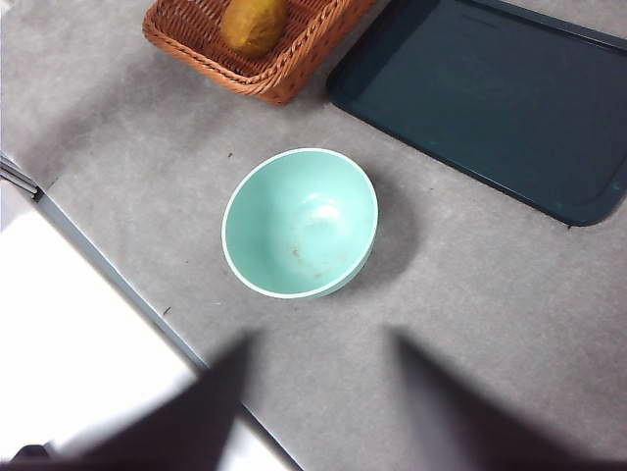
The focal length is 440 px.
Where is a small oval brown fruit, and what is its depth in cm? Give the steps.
Location: (253, 24)
Opposite edges: (220, 28), (283, 28)
Apparent span = 283 − 220 = 63 px
True span ≈ 6.2 cm
Distance from the camera = focal length × true span / apparent span = 440 × 6.2 / 63 = 43.3 cm
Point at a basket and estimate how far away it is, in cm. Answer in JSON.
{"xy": [181, 26], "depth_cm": 47.5}
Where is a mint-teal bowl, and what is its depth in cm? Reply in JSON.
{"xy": [299, 223], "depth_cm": 37.9}
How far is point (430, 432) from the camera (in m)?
0.081
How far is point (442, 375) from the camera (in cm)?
30.7
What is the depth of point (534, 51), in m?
0.383
